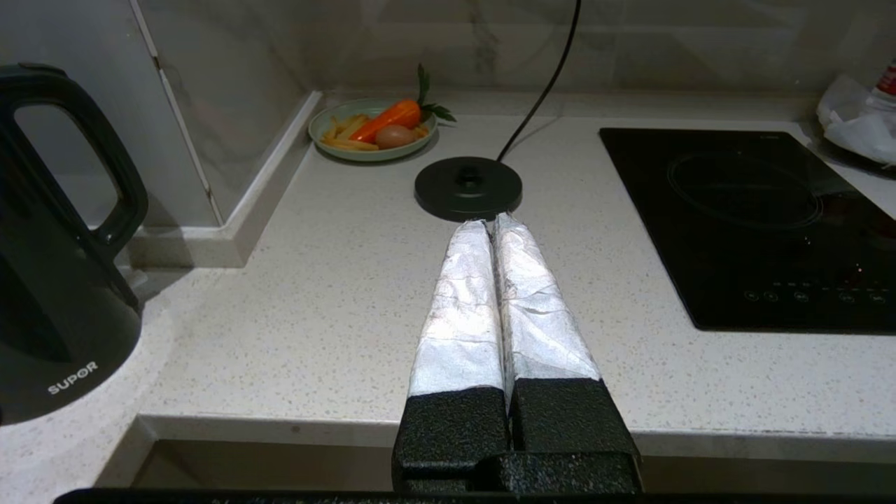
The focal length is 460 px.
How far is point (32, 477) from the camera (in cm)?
31.9
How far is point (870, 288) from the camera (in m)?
0.463
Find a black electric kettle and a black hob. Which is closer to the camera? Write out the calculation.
Black electric kettle: pixel (70, 306), depth: about 34.4 cm
Black hob: pixel (773, 239), depth: about 52.5 cm
Depths: 34.4 < 52.5
Answer: black electric kettle
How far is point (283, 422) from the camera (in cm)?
35.7
